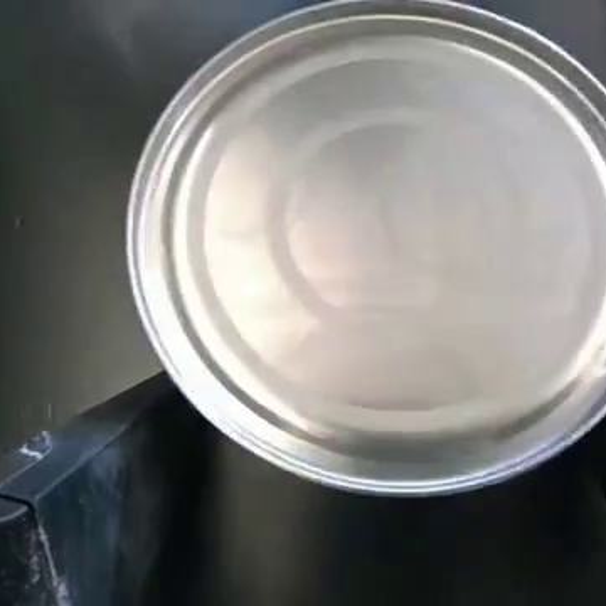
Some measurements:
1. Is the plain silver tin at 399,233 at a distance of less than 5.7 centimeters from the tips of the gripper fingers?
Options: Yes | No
Yes
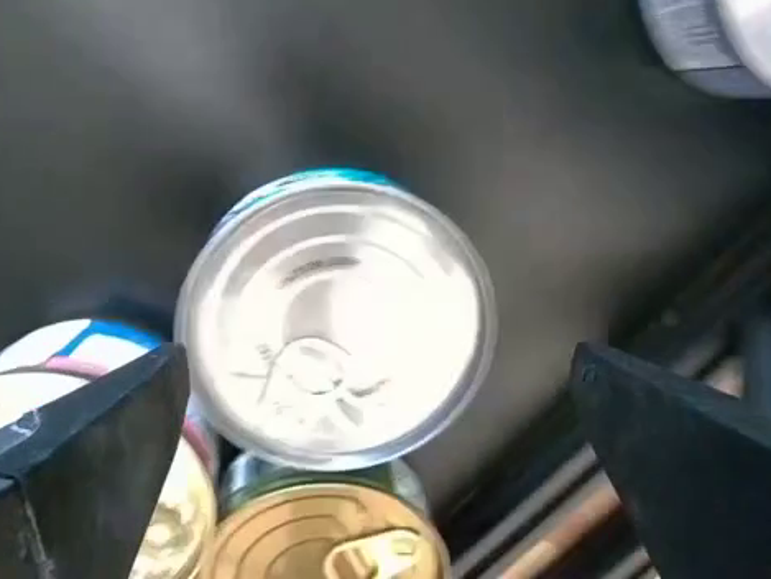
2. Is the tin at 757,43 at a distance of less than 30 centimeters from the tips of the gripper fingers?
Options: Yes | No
Yes
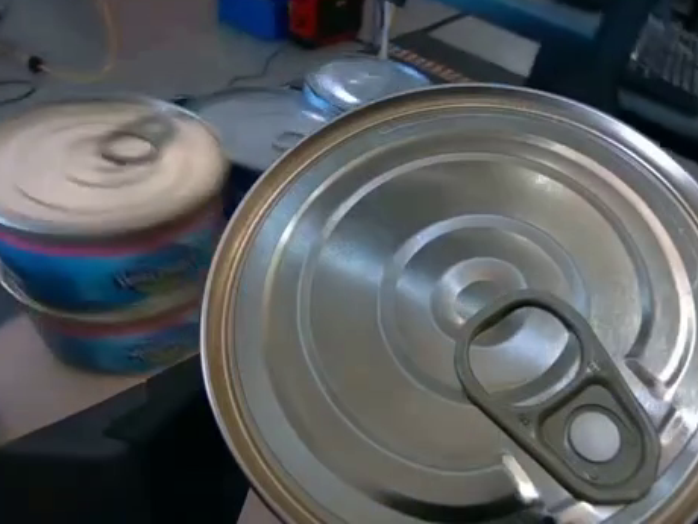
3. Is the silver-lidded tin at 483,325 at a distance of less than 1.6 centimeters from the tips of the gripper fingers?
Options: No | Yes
No
